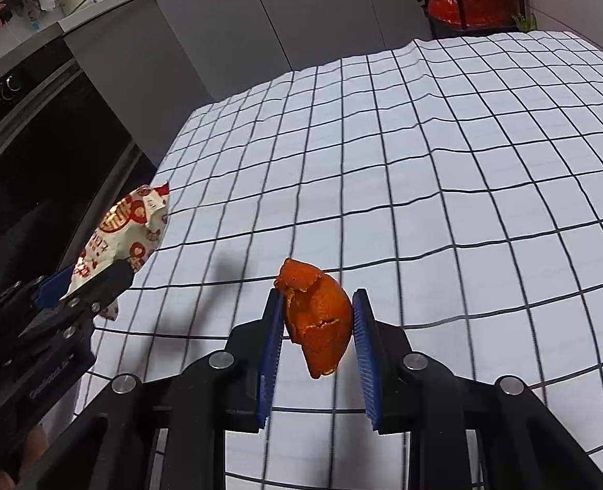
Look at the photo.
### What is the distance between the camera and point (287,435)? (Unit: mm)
Depth: 161 millimeters.

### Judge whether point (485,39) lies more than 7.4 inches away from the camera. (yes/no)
Yes.

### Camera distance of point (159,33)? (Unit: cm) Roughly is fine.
I'd say 85 centimeters.

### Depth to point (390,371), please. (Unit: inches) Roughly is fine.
It's 3 inches away.

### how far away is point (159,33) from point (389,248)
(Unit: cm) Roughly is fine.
They're about 112 centimeters apart.

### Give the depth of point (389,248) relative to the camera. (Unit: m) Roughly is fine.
About 0.21 meters from the camera.

